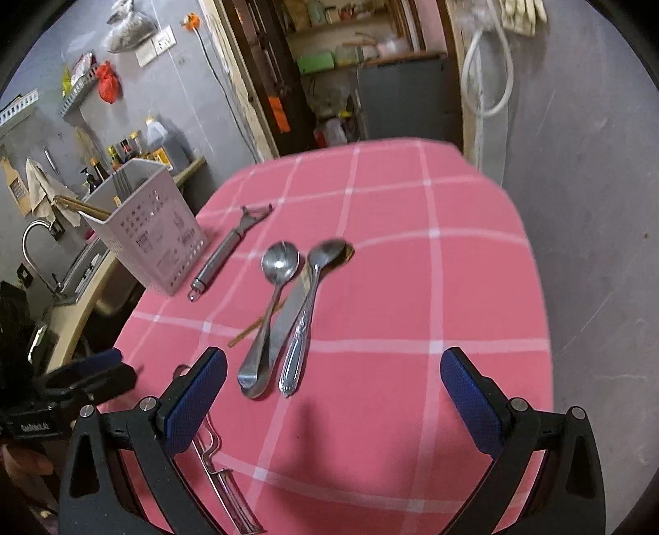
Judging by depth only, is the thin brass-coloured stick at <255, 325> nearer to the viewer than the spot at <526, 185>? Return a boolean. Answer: true
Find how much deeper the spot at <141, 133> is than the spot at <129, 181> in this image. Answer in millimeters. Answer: about 403 mm
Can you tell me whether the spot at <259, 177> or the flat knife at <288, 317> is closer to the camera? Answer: the flat knife at <288, 317>
